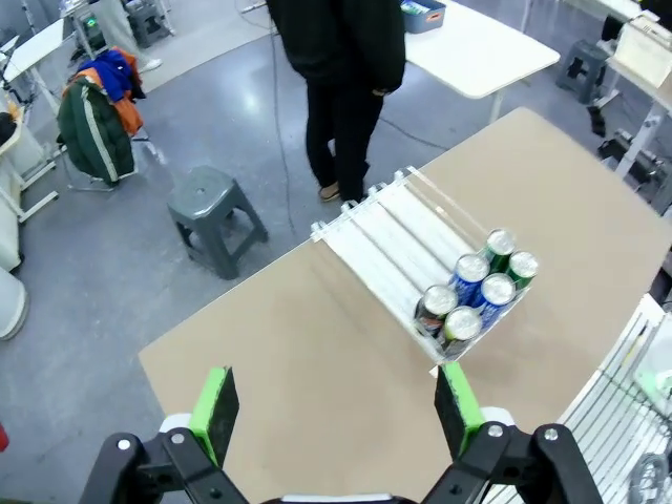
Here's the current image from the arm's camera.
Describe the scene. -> Two black gripper fingers with green parts reach over a tan tabletop, where six drink cans stand at one end of a clear and white rack with lanes. A person in dark clothes stands behind the table on a shiny grey floor. Around them are grey stools, white tables and a chair draped with jackets.
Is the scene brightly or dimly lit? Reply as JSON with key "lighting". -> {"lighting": "bright"}
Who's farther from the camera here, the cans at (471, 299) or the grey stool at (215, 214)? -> grey stool
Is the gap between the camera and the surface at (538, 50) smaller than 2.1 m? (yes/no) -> Yes
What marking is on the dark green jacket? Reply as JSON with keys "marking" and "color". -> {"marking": "stripes", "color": "white"}
